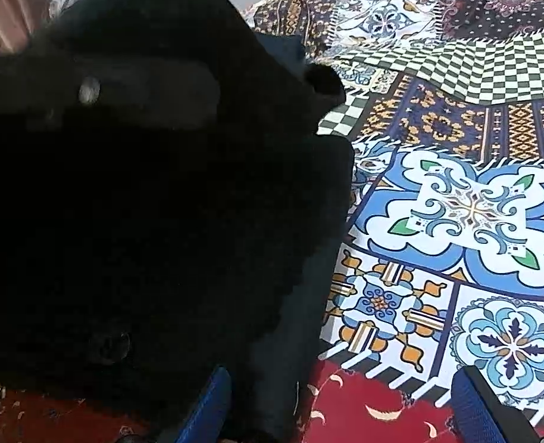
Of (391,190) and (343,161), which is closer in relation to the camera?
(343,161)

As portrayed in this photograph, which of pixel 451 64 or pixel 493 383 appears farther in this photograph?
pixel 451 64

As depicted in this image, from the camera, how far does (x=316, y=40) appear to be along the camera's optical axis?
2.018ft

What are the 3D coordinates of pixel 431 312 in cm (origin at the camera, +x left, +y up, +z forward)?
(-7.3, -4.1, 15.5)

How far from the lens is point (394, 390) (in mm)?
125

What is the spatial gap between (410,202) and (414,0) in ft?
1.82

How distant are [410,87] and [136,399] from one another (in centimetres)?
34.9

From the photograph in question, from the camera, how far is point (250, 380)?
124mm

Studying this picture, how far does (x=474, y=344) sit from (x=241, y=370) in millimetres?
101

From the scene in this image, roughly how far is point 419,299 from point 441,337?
24mm

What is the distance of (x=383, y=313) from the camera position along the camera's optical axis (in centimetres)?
15.7

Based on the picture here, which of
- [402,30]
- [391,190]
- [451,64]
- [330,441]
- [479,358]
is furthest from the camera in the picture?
[402,30]

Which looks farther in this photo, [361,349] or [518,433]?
[361,349]

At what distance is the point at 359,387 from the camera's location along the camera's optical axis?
127 mm

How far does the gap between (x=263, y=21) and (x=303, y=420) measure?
2.469 feet

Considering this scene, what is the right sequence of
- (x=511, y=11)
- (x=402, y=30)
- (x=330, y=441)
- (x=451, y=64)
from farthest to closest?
(x=402, y=30)
(x=511, y=11)
(x=451, y=64)
(x=330, y=441)

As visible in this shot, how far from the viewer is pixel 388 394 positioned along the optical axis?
124 millimetres

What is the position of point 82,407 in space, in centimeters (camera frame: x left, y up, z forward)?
(8.0, -6.8, 12.0)

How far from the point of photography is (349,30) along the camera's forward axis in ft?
1.95

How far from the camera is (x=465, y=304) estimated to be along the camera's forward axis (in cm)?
15.5

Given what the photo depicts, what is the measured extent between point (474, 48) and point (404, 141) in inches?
11.21

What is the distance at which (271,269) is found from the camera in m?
0.16

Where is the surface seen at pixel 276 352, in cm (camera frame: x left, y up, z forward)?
(-0.1, -4.9, 13.3)
